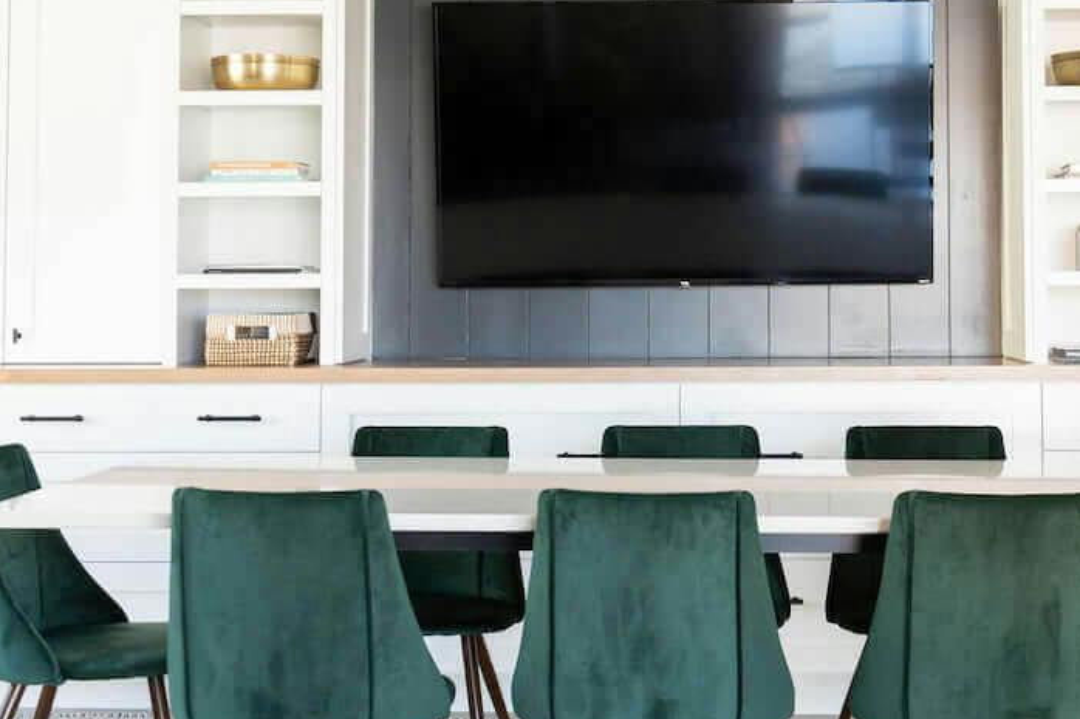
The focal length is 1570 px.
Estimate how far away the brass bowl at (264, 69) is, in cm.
448.4
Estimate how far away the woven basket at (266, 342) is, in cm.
442.2
